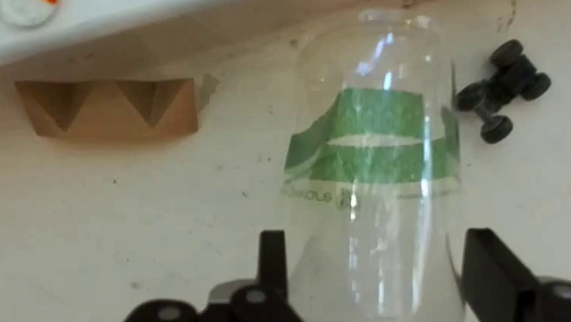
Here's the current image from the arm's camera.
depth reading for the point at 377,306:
7.2in
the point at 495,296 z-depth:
5.7in
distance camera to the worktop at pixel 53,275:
9.2in
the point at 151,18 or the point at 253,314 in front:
The point at 253,314
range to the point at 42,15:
6.1in
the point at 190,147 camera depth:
9.3in
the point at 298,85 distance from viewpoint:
9.4in
